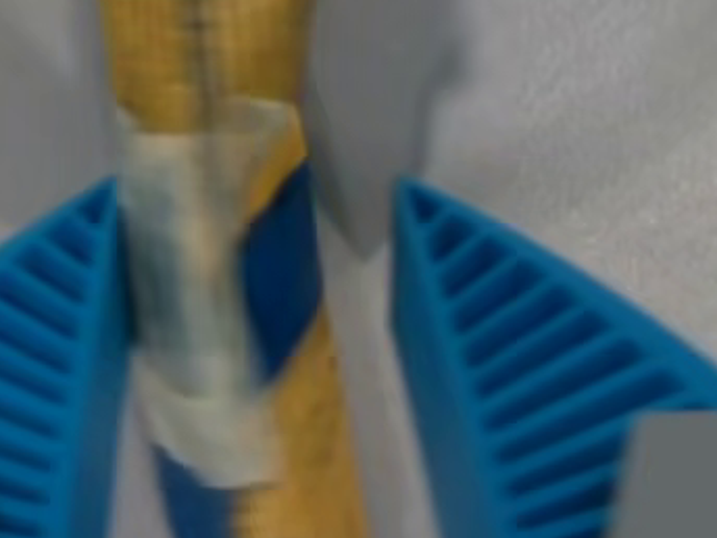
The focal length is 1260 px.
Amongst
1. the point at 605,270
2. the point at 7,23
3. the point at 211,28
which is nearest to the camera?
the point at 211,28

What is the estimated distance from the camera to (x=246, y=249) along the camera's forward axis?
171mm

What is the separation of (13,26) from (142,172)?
41 mm

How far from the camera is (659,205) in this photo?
0.215 m

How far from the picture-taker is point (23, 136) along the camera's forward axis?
0.651 ft

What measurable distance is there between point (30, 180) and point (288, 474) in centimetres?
6.4

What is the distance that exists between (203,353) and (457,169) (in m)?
0.058

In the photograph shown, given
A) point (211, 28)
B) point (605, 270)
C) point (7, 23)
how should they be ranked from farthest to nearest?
point (605, 270), point (7, 23), point (211, 28)

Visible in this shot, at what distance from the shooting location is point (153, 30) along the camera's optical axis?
159 mm

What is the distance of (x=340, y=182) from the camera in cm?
20.7

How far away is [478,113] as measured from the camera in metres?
0.204

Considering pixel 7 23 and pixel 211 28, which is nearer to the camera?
pixel 211 28

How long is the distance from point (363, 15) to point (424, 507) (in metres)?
0.095

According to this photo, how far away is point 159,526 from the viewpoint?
235mm

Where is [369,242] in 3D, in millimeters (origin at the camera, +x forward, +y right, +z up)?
(213, 2, 4)

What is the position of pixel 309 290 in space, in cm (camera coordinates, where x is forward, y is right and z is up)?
(18.4, -0.7, -0.3)

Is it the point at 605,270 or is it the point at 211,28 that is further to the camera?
the point at 605,270

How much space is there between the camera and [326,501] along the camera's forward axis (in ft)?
0.635

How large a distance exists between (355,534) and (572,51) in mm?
84

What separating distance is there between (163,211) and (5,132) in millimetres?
45

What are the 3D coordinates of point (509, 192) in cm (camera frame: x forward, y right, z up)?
(21.1, 2.5, 1.3)

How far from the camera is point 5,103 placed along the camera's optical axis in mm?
196
